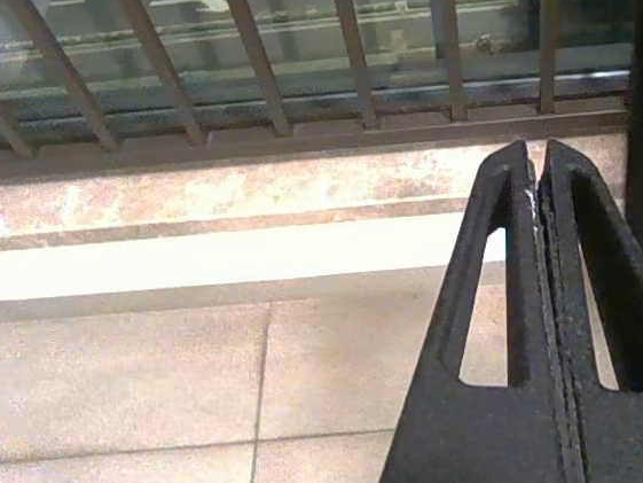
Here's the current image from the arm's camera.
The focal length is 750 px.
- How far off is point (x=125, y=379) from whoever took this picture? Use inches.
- 51 inches from the camera.
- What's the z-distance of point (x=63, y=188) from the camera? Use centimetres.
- Looks like 119 centimetres.
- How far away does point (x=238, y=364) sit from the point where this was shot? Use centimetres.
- It's about 128 centimetres away.
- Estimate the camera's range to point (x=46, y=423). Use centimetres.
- That's 129 centimetres.
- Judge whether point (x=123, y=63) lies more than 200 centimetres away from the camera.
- No.
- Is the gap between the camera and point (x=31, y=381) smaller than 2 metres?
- Yes.
